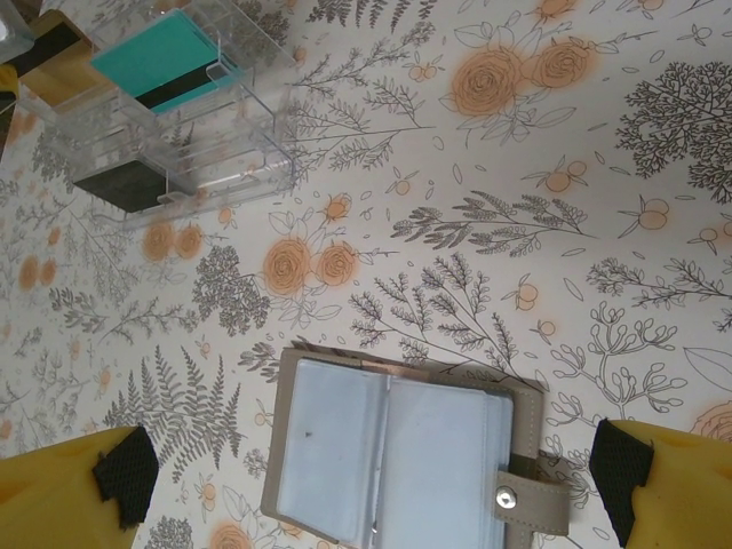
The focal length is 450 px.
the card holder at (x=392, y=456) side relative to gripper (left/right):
Right
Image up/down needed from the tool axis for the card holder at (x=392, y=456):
Down
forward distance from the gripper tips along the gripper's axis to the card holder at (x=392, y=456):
105 millimeters
